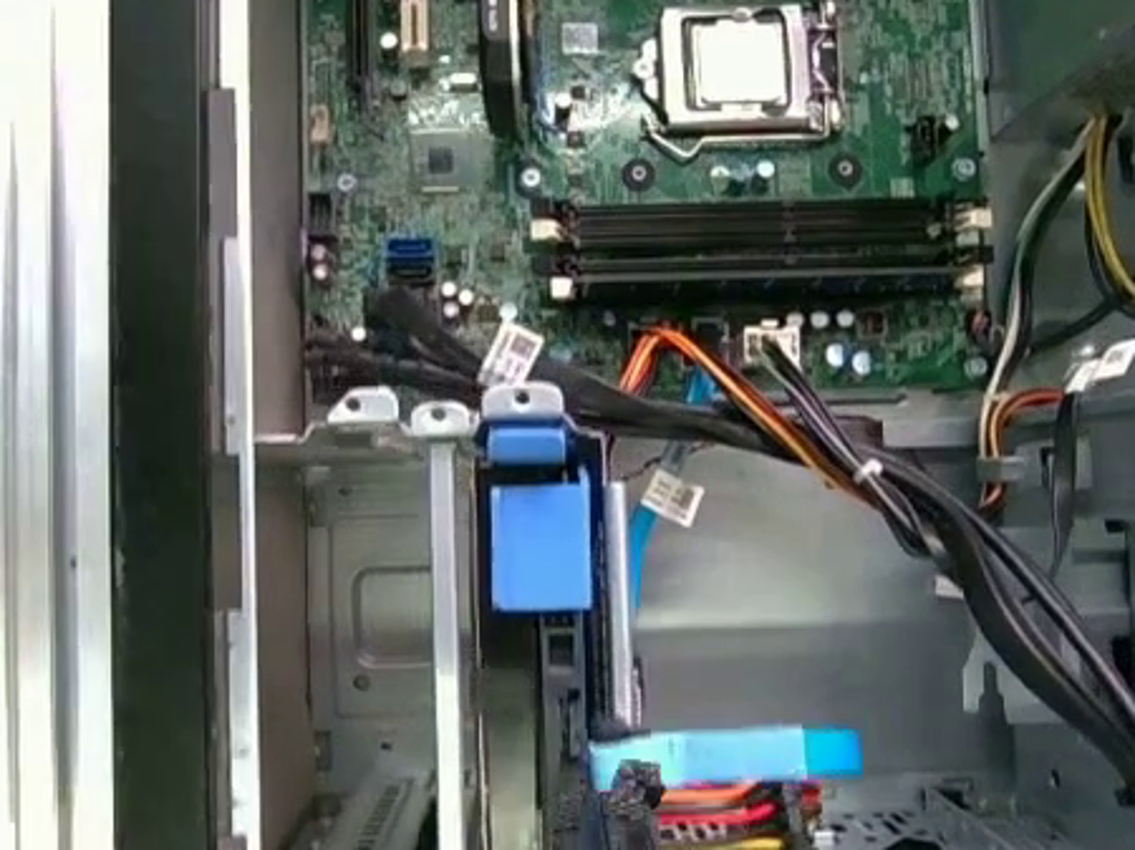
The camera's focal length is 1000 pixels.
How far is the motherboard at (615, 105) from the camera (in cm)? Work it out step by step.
Physical size: about 24.3 cm
Edges: (308, 105), (977, 105)
Size in pixels = 977 - 308 = 669 px
Depth = focal length * physical size / size in pixels = 1000 * 24.3 / 669 = 36.3 cm
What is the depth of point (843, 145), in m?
0.359
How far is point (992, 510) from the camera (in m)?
0.323
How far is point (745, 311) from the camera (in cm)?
35.6
